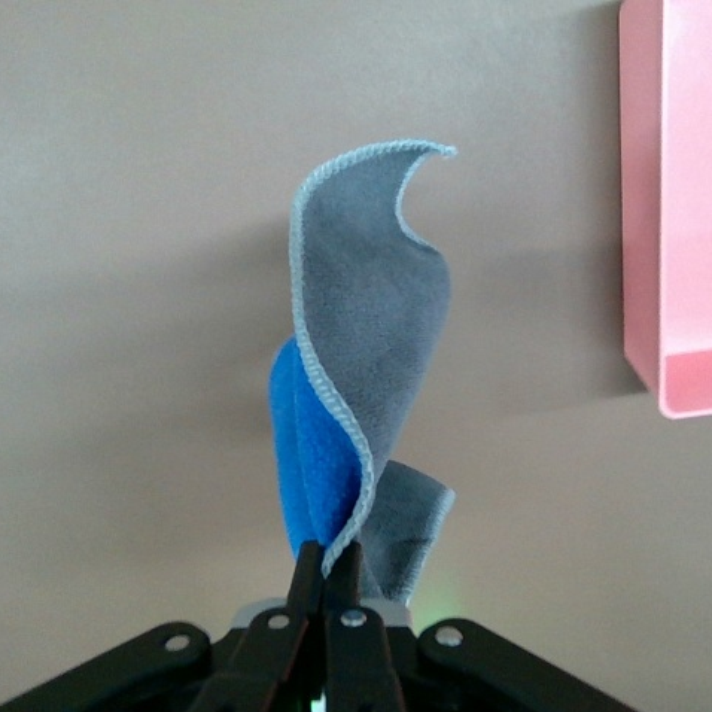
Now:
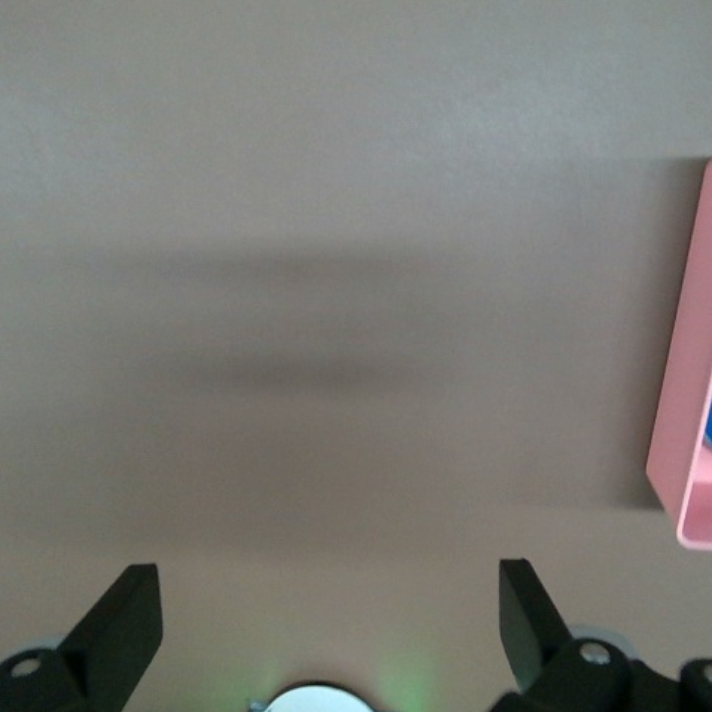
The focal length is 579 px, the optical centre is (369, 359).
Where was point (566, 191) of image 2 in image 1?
[477, 72]
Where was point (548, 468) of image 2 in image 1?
[523, 372]
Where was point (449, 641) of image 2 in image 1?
[463, 567]
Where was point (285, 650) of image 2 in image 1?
hidden
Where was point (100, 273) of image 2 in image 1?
[20, 269]
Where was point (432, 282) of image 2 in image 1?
hidden
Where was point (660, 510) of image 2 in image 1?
[644, 390]
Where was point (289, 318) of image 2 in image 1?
[222, 273]
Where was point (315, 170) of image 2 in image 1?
[208, 110]
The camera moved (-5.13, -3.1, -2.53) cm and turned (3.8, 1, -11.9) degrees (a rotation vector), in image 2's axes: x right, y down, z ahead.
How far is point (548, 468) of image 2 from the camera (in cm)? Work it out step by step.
Same point in image 1: (523, 372)
Lens distortion: small
Without the rotation = (523, 372) rotated by (-3.8, -1, 11.9) degrees = (503, 441)
Parallax in x = 503 - 548 = -45 px
Pixels from centre = 503 - 369 = 134 px
Depth = (focal length * move right - pixels from centre * move ahead) / parallax = (579 * (-5.13) - 134 * (-2.53)) / (-45) = (-2970.27 - (-339.02)) / (-45) = -2631.25 / (-45) = 58.5 cm
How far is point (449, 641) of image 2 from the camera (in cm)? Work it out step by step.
Same point in image 1: (463, 567)
Lens distortion: small
Without the rotation = (463, 567) rotated by (-3.8, -1, 11.9) degrees = (405, 625)
Parallax in x = 405 - 449 = -44 px
Pixels from centre = 405 - 369 = 36 px
Depth = (focal length * move right - pixels from centre * move ahead) / parallax = (579 * (-5.13) - 36 * (-2.53)) / (-44) = (-2970.27 - (-91.08)) / (-44) = -2879.19 / (-44) = 65.4 cm
